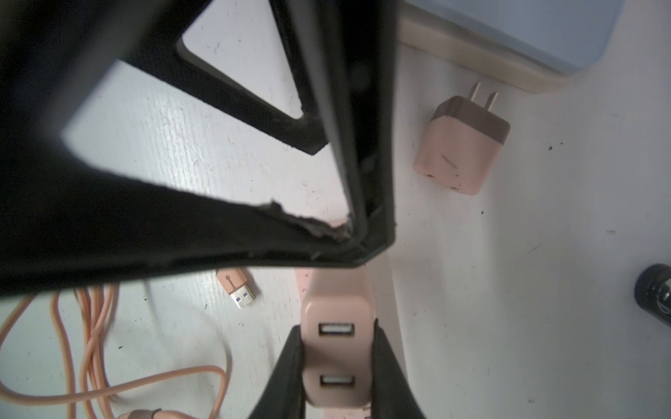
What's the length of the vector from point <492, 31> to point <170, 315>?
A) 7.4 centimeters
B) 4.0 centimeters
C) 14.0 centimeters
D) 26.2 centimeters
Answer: D
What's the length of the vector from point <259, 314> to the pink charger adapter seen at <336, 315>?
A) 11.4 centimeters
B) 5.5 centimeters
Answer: A
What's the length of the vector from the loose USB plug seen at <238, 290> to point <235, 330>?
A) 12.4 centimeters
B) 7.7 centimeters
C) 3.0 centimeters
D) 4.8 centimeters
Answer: C
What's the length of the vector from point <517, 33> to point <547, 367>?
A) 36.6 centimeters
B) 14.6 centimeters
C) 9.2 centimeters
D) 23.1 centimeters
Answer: D
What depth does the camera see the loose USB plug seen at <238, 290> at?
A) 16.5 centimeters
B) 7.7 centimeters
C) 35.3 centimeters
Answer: A
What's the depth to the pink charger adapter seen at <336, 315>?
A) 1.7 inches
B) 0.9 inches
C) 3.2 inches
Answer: C
